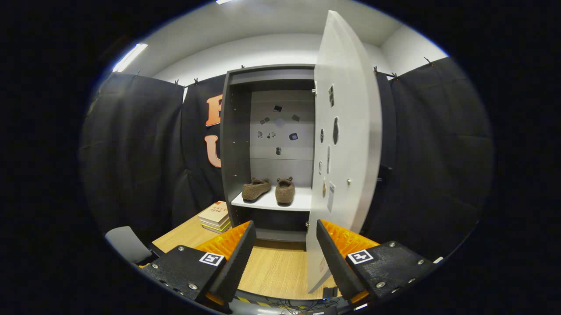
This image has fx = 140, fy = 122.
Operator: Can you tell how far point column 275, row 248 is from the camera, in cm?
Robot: 56 centimeters
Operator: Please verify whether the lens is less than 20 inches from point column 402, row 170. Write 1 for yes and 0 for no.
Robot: 0
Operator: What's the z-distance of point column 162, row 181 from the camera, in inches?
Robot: 33 inches
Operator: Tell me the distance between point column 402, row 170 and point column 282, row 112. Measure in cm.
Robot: 93 centimeters
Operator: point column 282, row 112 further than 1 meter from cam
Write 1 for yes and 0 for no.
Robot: 0
